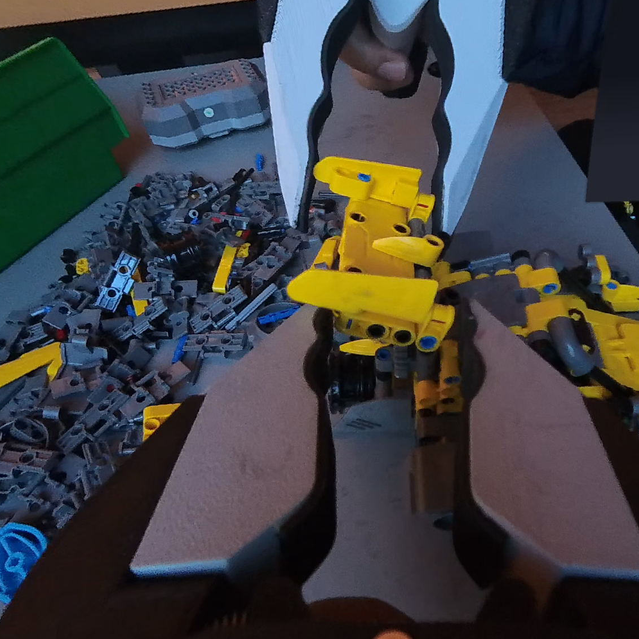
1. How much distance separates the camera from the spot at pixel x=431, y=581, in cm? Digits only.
18.1
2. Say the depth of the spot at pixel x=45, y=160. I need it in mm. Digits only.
351
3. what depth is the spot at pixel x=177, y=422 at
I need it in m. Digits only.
0.091
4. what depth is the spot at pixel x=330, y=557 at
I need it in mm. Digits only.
197
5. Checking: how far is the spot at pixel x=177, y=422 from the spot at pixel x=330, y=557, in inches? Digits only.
5.5
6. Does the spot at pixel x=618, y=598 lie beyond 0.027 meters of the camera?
Yep.
